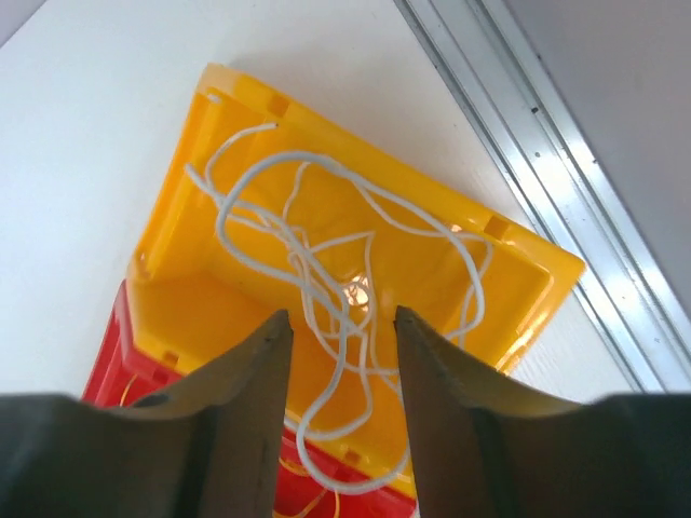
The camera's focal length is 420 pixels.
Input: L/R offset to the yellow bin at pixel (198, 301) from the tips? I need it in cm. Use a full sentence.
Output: The arm's lateral step to align the jaws with the yellow bin at pixel (198, 301) is 8 centimeters left.
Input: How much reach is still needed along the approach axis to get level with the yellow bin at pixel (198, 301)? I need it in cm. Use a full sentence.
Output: Only counting the approach direction, the yellow bin at pixel (198, 301) is forward of the fingertip plane by 4 centimeters.
